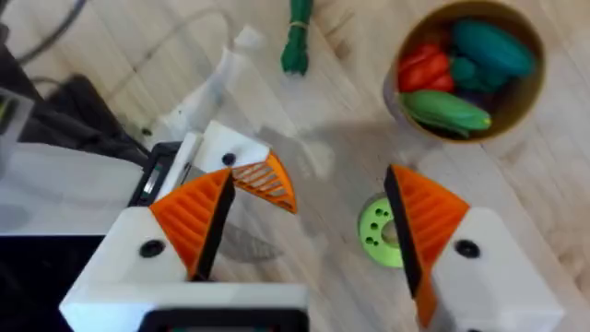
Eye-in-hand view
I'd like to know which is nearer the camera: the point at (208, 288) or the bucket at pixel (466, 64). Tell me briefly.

Pretty sure it's the point at (208, 288).

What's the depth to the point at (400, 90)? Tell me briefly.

It's 14.5 in away.

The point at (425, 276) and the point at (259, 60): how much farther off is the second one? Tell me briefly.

I'd say 12.3 in.

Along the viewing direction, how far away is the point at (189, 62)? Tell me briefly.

The depth is 17.3 in.

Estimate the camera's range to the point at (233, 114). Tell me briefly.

Maybe 17.4 in.

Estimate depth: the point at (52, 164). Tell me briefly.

Estimated at 7.9 in.

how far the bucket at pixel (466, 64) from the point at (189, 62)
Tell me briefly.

Somewhere around 12.9 in.

